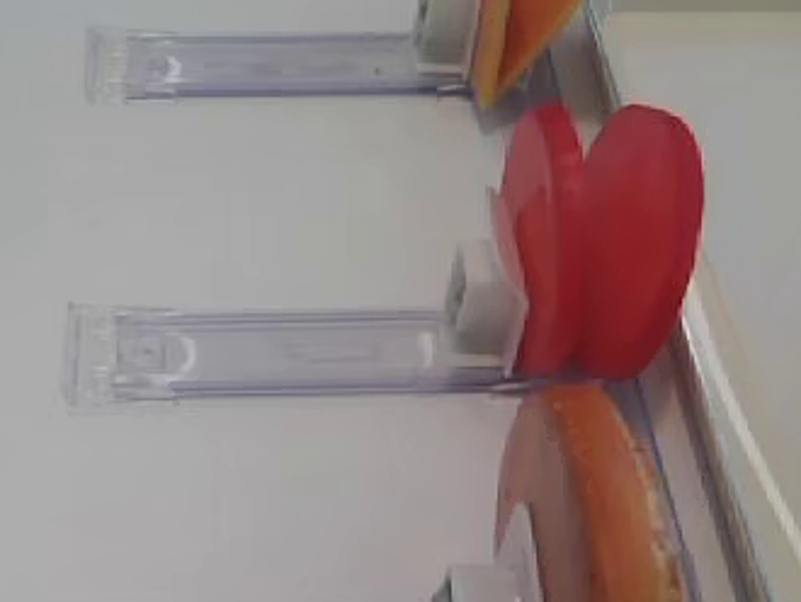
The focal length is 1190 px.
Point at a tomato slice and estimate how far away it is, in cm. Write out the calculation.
Location: (646, 163)
Edge pixels: (636, 371), (646, 107)
Size in pixels = √((646 - 636)² + (371 - 107)²) = 264 px
True size ≈ 7.8 cm
Distance = focal length · true size / size in pixels = 1190 · 7.8 / 264 = 35.2 cm
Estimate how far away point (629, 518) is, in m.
0.249
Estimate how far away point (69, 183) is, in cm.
44.2
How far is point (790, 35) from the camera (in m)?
0.502
